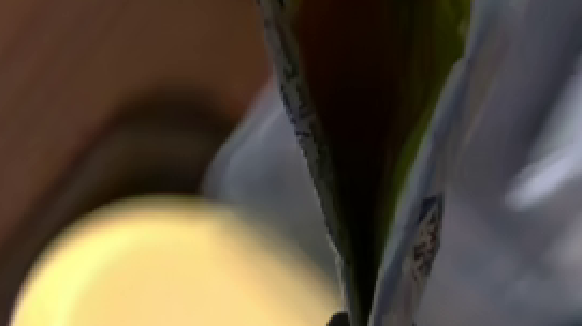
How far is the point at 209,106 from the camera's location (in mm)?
288

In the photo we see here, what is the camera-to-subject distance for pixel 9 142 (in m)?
0.336

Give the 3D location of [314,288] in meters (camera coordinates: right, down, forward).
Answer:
(0.010, 0.047, 0.267)

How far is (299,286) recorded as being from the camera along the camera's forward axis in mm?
270

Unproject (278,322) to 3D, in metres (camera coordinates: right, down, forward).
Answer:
(-0.004, 0.064, 0.287)

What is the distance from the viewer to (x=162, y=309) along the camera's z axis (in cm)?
31.1

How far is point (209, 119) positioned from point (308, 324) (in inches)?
3.60

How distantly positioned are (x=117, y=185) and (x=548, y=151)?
0.601 ft

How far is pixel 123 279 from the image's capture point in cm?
31.2

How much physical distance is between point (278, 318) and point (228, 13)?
123mm

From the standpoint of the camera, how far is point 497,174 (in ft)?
0.789

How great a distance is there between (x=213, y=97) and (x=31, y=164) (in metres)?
0.102

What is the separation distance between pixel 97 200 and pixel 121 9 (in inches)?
3.34

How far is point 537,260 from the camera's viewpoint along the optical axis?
0.787 feet

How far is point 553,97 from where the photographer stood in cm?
22.8

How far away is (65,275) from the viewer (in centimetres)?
31.1

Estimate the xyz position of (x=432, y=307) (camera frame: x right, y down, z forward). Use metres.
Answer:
(0.053, 0.054, 0.261)

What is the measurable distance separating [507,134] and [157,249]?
0.151m
